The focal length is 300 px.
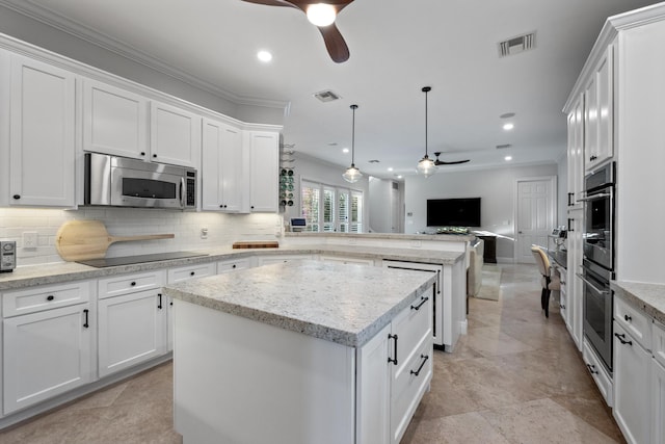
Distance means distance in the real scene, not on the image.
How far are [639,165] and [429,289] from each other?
1.33 meters

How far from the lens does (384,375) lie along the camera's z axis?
118cm

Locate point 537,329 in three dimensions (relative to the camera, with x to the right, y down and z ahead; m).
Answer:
(2.27, 1.18, 3.30)

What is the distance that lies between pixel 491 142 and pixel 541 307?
3457 mm

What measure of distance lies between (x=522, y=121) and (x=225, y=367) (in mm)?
5354

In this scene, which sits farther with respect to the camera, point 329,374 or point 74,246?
point 74,246

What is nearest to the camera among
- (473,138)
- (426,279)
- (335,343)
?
(335,343)

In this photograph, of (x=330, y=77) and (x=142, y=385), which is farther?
(x=330, y=77)

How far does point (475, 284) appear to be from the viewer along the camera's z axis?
4.61 meters

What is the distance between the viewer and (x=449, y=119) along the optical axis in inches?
182

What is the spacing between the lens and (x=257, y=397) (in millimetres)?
1188

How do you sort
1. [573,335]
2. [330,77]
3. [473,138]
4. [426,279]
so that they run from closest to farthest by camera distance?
[426,279] → [573,335] → [330,77] → [473,138]

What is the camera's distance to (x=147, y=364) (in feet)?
8.08

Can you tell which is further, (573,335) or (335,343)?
(573,335)

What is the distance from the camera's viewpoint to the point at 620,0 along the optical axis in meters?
2.07

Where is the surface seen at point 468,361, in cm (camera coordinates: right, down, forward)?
(117, 121, 259)

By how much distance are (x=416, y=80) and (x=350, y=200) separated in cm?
591

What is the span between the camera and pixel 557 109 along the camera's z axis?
4.23m

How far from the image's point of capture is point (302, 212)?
286 inches

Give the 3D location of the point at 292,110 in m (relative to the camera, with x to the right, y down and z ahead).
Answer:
(-0.58, -1.61, 4.32)

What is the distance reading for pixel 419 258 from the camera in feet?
8.89

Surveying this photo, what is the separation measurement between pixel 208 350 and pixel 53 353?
1.37 metres

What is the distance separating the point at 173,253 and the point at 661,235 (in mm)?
3684
